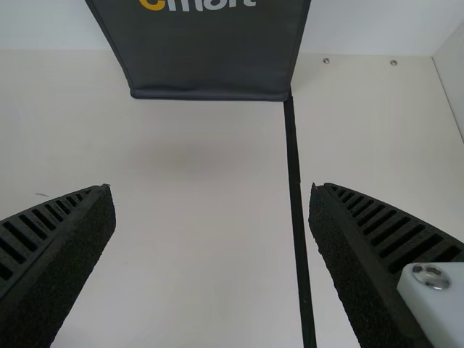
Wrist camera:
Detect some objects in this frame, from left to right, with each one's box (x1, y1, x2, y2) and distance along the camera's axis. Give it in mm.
1. dark gray bag: [86, 0, 310, 101], 443 mm
2. black strap: [283, 91, 316, 348], 388 mm

